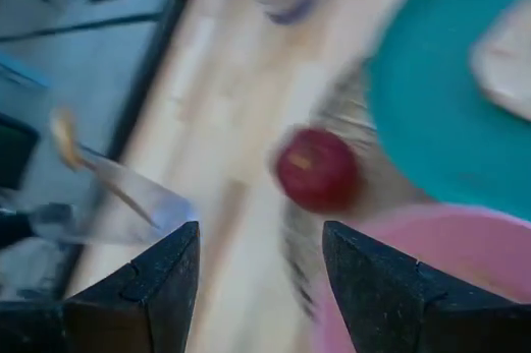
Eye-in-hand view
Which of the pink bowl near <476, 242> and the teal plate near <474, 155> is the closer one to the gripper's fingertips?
the pink bowl

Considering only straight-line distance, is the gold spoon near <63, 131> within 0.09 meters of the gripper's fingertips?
no

